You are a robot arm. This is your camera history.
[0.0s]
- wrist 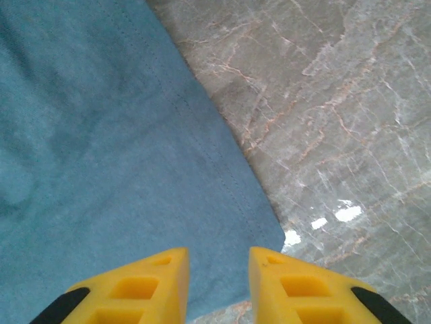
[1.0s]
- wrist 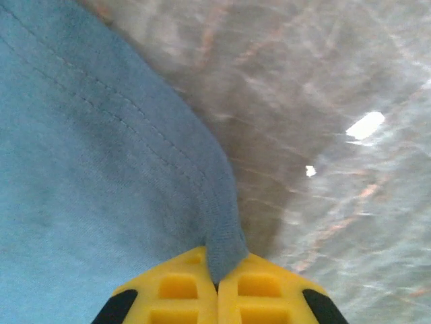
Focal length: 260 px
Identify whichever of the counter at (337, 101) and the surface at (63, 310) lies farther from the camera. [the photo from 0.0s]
Checking the counter at (337, 101) against the surface at (63, 310), the farther from the camera turns out to be the counter at (337, 101).

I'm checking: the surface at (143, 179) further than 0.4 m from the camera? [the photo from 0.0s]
no

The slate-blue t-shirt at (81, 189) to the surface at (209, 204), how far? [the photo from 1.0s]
The real-world distance between the slate-blue t-shirt at (81, 189) and the surface at (209, 204) is approximately 0.042 m.

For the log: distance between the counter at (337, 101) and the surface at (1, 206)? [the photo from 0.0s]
The distance separating the counter at (337, 101) and the surface at (1, 206) is roughly 0.214 m.

